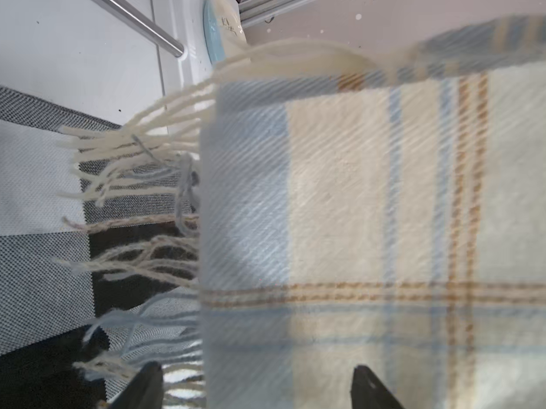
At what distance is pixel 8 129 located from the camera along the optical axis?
19.4cm

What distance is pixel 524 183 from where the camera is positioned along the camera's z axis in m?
0.09

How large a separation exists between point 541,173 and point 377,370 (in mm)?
83

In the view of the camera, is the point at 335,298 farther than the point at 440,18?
No

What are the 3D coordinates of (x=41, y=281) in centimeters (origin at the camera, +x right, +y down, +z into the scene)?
(-16.6, 5.2, 20.0)

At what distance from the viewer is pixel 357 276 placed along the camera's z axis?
0.11 metres

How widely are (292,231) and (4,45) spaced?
0.832 feet

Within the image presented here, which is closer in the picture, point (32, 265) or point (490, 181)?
point (490, 181)

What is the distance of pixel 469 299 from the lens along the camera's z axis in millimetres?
104

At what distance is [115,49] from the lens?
12.28 inches

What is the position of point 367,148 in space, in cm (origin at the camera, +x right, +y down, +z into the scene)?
(3.1, -1.7, 9.8)

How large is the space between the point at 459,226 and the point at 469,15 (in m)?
0.75

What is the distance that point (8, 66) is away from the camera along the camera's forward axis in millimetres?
206

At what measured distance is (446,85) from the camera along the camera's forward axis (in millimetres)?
91

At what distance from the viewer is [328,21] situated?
733 mm

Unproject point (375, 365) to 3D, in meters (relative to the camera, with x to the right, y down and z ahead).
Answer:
(0.040, 0.059, 0.115)

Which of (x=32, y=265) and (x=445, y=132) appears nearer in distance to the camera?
(x=445, y=132)

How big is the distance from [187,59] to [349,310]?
1.212ft

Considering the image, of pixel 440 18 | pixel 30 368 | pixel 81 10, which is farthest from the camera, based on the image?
pixel 440 18

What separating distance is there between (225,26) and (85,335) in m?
0.58

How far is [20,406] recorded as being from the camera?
17.7 centimetres

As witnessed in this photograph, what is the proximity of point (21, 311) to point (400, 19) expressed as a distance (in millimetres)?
815

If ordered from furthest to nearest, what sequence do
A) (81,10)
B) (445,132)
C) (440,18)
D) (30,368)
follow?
(440,18)
(81,10)
(30,368)
(445,132)
